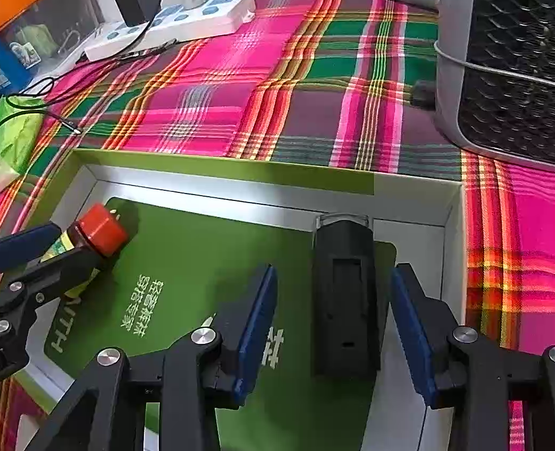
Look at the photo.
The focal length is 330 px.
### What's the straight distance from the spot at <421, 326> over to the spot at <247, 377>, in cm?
About 4.8 cm apart.

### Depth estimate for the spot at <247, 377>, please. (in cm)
It's roughly 8.0 cm from the lens.

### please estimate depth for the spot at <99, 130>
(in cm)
It's about 25.9 cm away.

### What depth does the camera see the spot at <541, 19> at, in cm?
7.6 cm from the camera.

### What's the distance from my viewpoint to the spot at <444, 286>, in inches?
The camera is 4.8 in from the spot at <444, 286>.

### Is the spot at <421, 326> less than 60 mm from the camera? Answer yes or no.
No.

